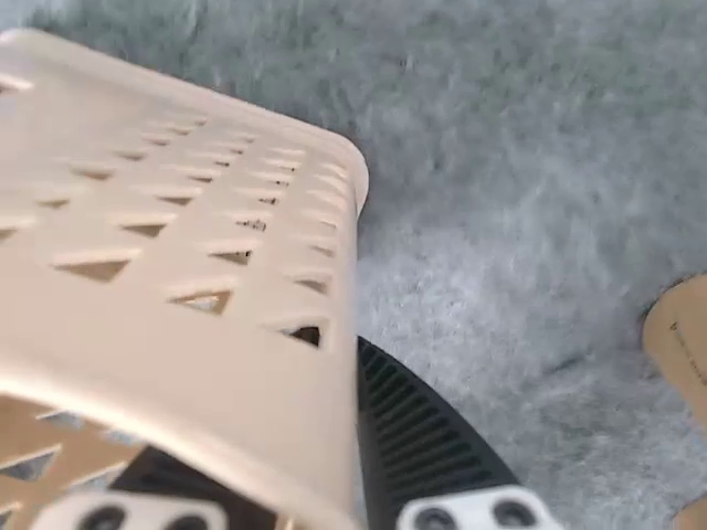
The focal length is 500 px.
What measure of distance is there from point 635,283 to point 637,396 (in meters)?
0.059

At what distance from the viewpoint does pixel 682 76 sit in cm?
18.7

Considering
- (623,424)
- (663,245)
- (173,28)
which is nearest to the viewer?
(173,28)

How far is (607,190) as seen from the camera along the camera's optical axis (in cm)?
20.2

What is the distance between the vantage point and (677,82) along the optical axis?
0.616 feet

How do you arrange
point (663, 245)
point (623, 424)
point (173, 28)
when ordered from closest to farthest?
point (173, 28) → point (663, 245) → point (623, 424)

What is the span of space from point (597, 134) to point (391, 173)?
0.080 meters

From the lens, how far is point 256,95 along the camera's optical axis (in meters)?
0.193

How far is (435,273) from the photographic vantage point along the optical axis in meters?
0.216

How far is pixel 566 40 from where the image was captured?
0.184 metres

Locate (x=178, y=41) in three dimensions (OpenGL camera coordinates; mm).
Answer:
(-63, 81, -187)

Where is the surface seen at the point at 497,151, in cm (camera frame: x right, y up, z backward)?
(5.9, 4.2, -19.8)

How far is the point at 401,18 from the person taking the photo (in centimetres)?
18.3

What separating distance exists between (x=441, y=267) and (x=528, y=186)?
48 mm

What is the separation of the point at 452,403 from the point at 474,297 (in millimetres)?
55

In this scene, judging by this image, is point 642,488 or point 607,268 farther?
point 642,488

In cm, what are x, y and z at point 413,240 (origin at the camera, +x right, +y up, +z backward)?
(2.7, 0.8, -21.2)

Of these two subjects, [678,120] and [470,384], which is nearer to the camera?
[678,120]

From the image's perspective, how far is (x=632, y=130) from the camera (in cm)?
19.4

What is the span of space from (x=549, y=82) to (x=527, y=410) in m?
0.147

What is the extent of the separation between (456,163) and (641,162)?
0.072m

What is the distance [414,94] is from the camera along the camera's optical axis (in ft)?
0.630

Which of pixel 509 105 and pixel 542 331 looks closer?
pixel 509 105
